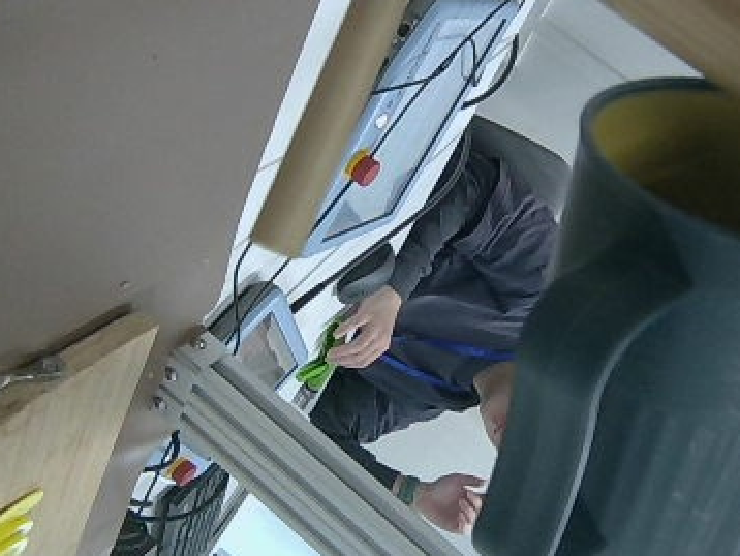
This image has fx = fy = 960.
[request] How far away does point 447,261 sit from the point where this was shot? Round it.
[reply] Estimated at 1.51 m.
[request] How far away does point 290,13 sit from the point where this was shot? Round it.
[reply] Estimated at 0.45 m.
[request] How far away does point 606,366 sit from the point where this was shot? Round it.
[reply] Estimated at 0.16 m.
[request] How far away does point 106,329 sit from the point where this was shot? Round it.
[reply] Estimated at 0.51 m.
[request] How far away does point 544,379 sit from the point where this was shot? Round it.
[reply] Estimated at 0.17 m.
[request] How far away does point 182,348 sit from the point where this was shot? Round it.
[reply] Estimated at 0.61 m.
